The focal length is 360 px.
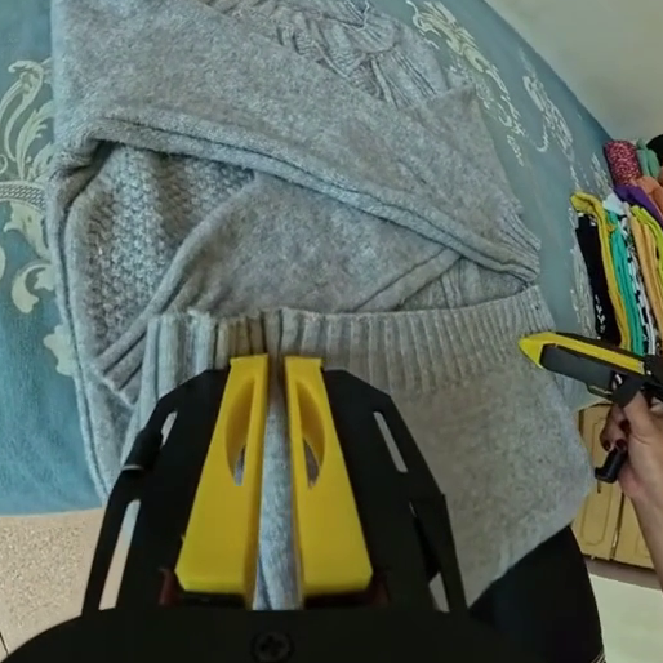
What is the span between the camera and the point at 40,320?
0.11 meters

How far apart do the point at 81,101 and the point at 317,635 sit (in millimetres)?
190

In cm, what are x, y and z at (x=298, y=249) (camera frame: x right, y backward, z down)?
(-1.5, -16.8, -3.9)

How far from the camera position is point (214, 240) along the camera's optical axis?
140 mm

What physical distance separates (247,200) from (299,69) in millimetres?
112

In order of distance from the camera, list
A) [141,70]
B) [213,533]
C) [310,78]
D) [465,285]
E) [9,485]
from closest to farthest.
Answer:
[213,533] → [9,485] → [141,70] → [310,78] → [465,285]

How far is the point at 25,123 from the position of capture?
0.365 ft

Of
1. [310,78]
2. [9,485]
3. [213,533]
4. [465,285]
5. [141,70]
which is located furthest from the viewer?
[465,285]

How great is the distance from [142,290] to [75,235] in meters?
0.03

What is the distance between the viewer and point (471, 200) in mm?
253

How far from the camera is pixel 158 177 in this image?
131 mm

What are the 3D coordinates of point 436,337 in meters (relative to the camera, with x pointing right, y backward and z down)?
(0.064, -0.218, 0.003)

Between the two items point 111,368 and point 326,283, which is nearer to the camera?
point 111,368

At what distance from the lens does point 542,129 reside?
48.5 centimetres

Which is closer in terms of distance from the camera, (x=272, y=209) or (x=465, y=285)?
(x=272, y=209)

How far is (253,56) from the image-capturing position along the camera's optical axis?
6.83 inches

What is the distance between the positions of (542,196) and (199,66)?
16.63 inches

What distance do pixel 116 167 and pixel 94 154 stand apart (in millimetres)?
13

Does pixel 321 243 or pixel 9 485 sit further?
pixel 321 243

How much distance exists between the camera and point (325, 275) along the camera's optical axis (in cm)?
17.4

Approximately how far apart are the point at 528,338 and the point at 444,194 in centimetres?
13.4

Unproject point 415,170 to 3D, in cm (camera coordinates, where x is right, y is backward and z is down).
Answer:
(5.7, -22.3, -10.4)

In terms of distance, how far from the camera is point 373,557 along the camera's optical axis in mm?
63
